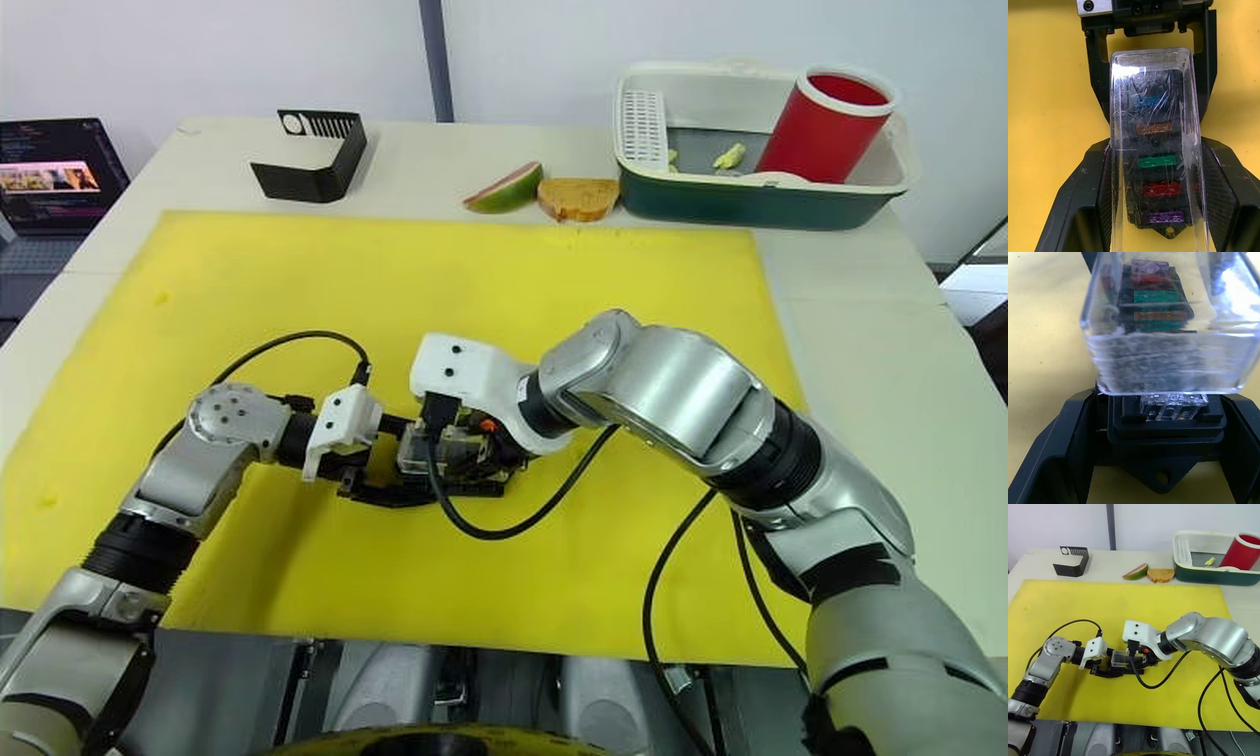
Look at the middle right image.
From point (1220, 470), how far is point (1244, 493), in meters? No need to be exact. Looks like 0.02 m.
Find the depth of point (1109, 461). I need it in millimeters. 76 mm.
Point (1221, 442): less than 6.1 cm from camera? no
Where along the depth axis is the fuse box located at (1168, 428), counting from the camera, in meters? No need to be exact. Approximately 0.07 m.
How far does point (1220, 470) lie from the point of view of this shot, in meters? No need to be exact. About 0.08 m.
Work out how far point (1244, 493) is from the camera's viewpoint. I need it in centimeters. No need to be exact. The depth is 7 cm.
